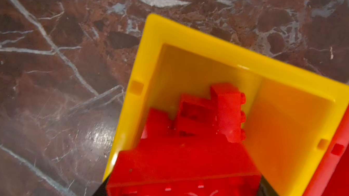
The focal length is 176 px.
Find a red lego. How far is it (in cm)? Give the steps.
Position in the image: (180, 165)
Edges: (114, 166), (248, 154)
Span in the image = sqrt((248 - 114)**2 + (166 - 154)**2) = 135 px
Actual span ~ 6.1 cm
Distance from the camera = focal length * actual span / span in the image = 176 * 6.1 / 135 = 8.0 cm
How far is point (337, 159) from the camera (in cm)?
10.6
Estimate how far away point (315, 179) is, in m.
0.108
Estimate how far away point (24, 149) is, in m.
0.177
